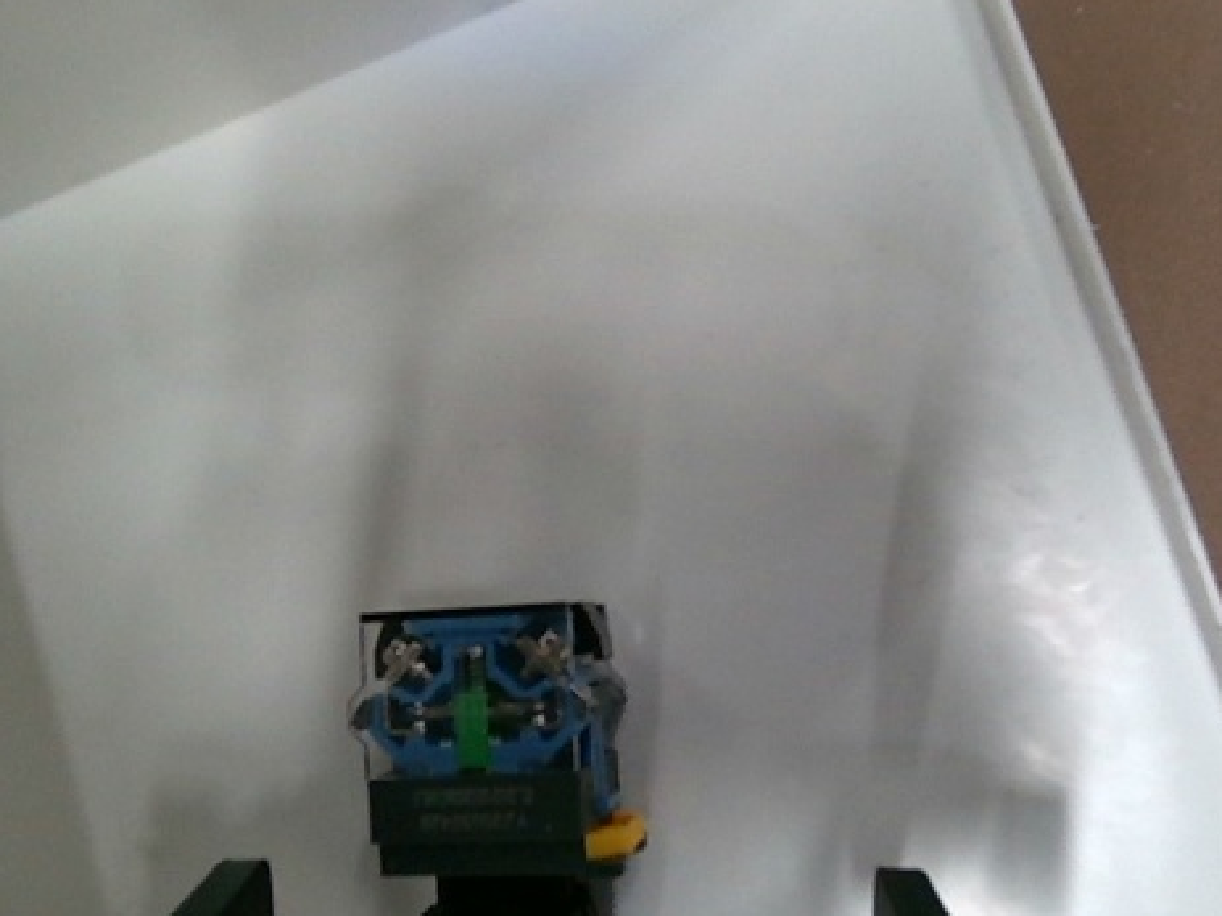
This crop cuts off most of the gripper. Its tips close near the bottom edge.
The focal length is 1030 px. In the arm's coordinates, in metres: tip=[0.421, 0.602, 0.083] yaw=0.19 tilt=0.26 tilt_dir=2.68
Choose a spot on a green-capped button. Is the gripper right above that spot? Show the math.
Green-capped button: at (489, 898)
Where the gripper would land: (583, 893)
Error right in the image: about -0.011 m
Error up in the image: about 0.003 m
Image right, in the arm's axes = (cos(yaw), sin(yaw)) = (cos(0.19), sin(0.19)) = (0.982, 0.189)
Image up, in the arm's axes = (-sin(yaw), cos(yaw)) = (-0.189, 0.982)
Move = error right * image right + error up * image up = -0.011 * (0.982, 0.189) + 0.003 * (-0.189, 0.982) = (-0.011, 0.001) m
Target = tip + move = (0.421, 0.602) + (-0.011, 0.001) = (0.410, 0.603) m
Distance to move = sqrt((-0.011)^2 + 0.001^2) = 0.011 m
Lined up (within 0.02 m)? 0.011 < 0.02, so yes
